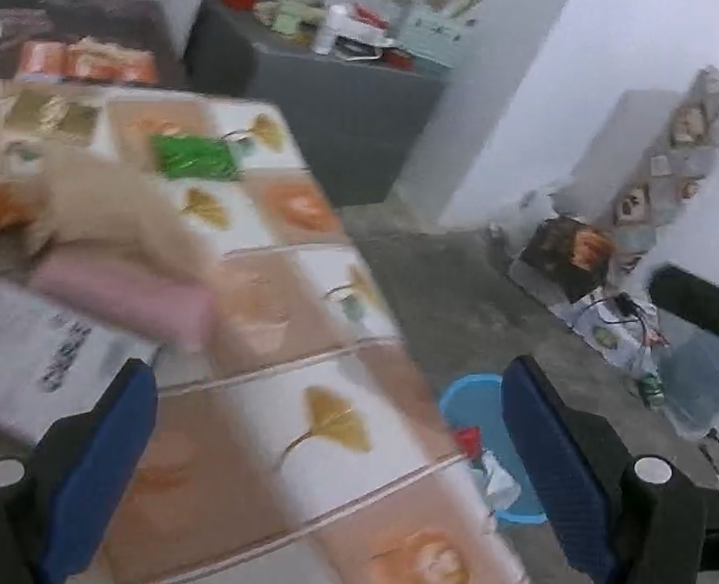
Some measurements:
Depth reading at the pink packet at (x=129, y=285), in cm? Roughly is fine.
28 centimetres
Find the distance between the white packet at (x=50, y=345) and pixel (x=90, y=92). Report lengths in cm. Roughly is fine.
30 centimetres
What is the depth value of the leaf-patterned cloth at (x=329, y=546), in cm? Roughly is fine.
25 centimetres
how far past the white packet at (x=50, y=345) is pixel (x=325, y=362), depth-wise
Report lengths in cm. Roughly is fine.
12 centimetres
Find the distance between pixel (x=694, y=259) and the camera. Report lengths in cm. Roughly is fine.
143 centimetres
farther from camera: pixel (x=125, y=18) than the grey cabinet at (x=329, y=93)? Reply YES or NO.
NO
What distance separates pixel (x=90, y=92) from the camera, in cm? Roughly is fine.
42 centimetres
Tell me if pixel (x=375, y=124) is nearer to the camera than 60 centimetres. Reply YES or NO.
NO
